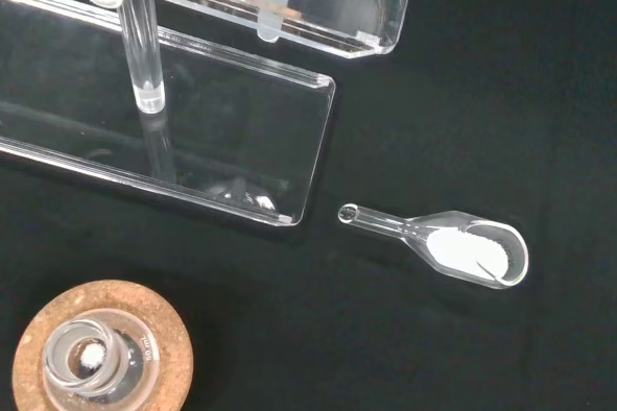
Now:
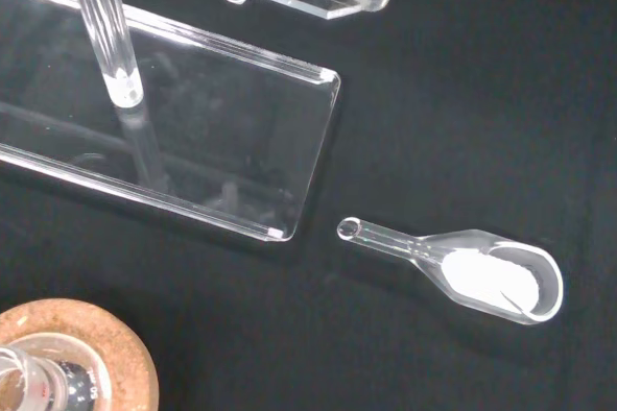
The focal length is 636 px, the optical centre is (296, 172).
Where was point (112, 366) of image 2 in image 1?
[157, 334]
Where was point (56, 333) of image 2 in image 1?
[110, 308]
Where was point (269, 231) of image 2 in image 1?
[280, 217]
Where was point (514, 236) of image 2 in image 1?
[486, 215]
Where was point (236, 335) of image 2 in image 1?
[255, 306]
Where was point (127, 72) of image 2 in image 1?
[154, 85]
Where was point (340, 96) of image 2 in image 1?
[336, 98]
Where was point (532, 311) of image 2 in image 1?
[503, 277]
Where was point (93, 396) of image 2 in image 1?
[147, 358]
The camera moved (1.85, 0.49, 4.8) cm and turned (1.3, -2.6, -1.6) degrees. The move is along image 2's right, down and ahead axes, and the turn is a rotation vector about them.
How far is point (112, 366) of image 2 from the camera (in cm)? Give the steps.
Same point in image 1: (157, 334)
Lens distortion: small
With the camera's turn undone = (157, 334) rotated by (-1.3, 2.6, 1.6) degrees = (182, 344)
Disparity in x = 182 - 112 = 70 px
Pixels from centre = 182 - 296 = -114 px
Depth = (focal length · move right - pixels from centre · move ahead) / disparity = (636 · 1.85 - (-114) · 4.8) / 70 = (1176.6 - (-547.2)) / 70 = 1723.8 / 70 = 24.6 cm
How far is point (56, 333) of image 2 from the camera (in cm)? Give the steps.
Same point in image 1: (110, 308)
Lens distortion: small
With the camera's turn undone = (110, 308) rotated by (-1.3, 2.6, 1.6) degrees = (136, 317)
Disparity in x = 136 - 56 = 80 px
Pixels from centre = 136 - 296 = -160 px
Depth = (focal length · move right - pixels from centre · move ahead) / disparity = (636 · 1.85 - (-160) · 4.8) / 80 = (1176.6 - (-768)) / 80 = 1944.6 / 80 = 24.3 cm
